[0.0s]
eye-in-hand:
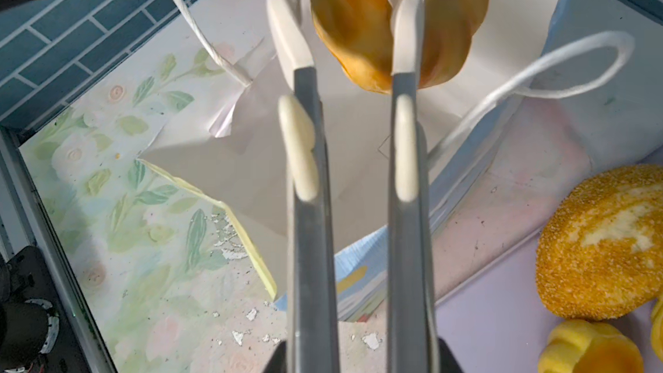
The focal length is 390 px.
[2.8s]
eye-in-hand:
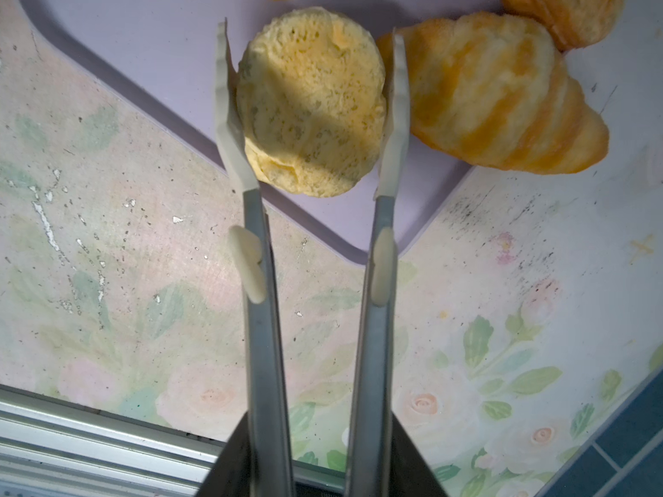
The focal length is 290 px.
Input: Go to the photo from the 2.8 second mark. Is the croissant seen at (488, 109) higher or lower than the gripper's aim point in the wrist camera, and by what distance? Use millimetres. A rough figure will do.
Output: You need 85 mm up.
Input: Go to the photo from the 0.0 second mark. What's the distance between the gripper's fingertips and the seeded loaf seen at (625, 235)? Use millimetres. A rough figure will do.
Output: Something like 327 mm.
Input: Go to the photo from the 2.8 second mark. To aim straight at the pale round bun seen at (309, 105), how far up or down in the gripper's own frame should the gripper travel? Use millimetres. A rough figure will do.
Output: Just 87 mm up.
